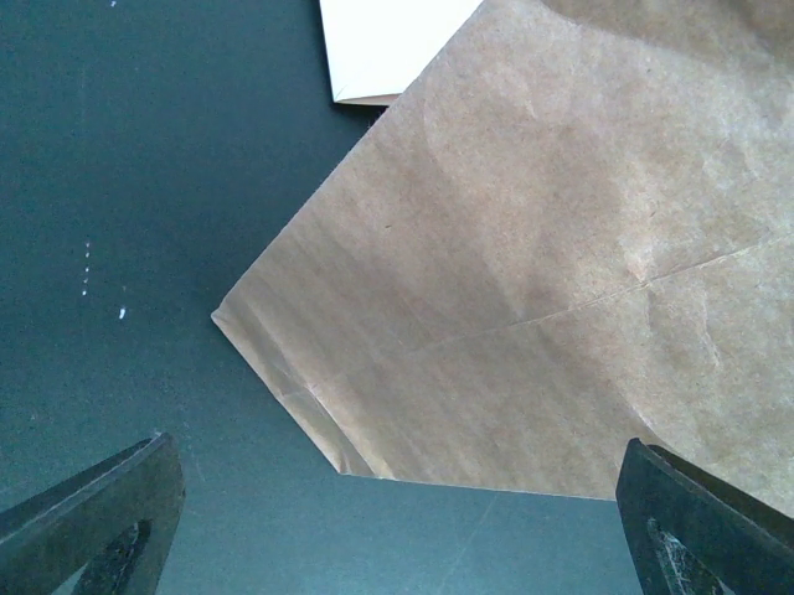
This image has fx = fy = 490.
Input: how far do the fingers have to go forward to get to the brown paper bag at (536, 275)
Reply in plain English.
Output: Ignoring sideways offset, the brown paper bag at (536, 275) is ahead of the fingertips along the tool axis by 2.9 centimetres.
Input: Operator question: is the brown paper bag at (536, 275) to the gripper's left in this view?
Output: no
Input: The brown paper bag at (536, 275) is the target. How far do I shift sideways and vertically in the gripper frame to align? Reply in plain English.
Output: The sideways and vertical offset from the gripper's axis to the brown paper bag at (536, 275) is 3.0 centimetres right and 2.9 centimetres up.
